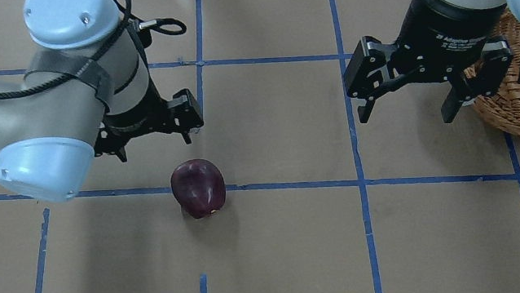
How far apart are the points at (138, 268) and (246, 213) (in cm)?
18.2
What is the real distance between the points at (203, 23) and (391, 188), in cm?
43.8
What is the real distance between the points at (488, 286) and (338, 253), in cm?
20.9
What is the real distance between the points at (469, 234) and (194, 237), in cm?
40.2
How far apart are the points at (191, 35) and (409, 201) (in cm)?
46.7
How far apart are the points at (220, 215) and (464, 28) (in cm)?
46.2
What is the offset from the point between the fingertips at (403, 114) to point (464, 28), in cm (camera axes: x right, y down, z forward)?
-0.6, -5.0, -15.2
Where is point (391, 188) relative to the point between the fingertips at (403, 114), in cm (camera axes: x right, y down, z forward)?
7.3, 7.8, 24.0
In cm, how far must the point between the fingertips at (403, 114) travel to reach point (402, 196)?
26.6
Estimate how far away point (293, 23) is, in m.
1.003
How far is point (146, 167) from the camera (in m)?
0.905
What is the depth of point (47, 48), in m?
0.490
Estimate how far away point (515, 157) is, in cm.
87.4
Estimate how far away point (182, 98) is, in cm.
67.9
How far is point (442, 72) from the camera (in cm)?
54.2
